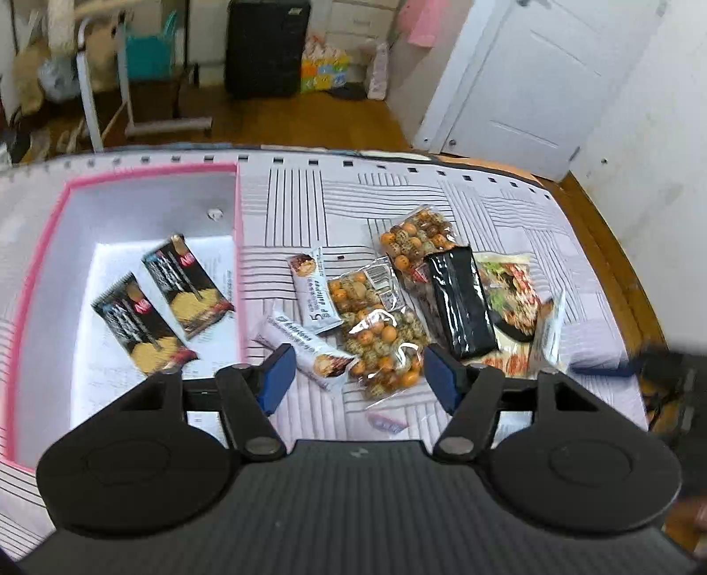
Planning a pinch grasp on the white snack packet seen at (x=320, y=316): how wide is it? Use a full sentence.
The estimated width of the white snack packet seen at (x=320, y=316) is 0.034 m.
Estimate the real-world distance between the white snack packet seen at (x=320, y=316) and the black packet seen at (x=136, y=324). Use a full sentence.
The Euclidean distance from the white snack packet seen at (x=320, y=316) to the black packet seen at (x=136, y=324) measures 0.192 m.
